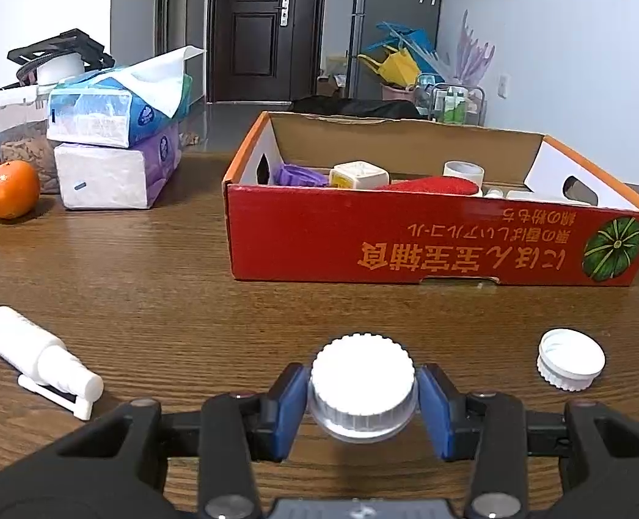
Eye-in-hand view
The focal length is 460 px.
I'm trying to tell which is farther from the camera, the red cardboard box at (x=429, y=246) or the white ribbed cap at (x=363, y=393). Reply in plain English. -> As for the red cardboard box at (x=429, y=246) and the white ribbed cap at (x=363, y=393), the farther away is the red cardboard box.
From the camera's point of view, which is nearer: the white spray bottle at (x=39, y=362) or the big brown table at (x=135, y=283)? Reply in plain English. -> Of the big brown table at (x=135, y=283) and the white spray bottle at (x=39, y=362), the one nearer the lens is the white spray bottle.
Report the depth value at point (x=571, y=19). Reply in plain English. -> The camera is separated from point (x=571, y=19) by 114.3 cm.
